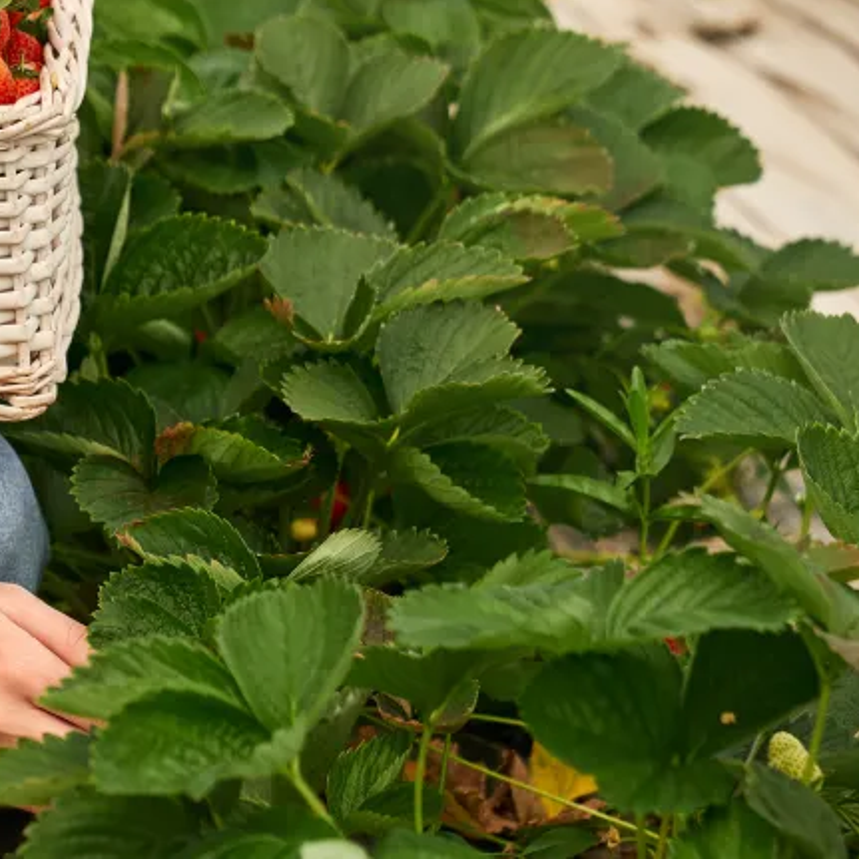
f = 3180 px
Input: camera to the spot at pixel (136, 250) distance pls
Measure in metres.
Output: 1.839 metres.
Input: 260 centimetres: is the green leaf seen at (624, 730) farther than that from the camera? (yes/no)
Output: No.
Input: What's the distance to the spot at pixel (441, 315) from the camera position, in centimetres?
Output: 171.7 centimetres.
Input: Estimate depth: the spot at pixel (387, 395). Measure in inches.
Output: 67.1 inches.
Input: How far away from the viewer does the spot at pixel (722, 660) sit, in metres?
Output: 1.412 metres.
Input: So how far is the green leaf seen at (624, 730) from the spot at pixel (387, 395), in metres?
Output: 0.345 metres.
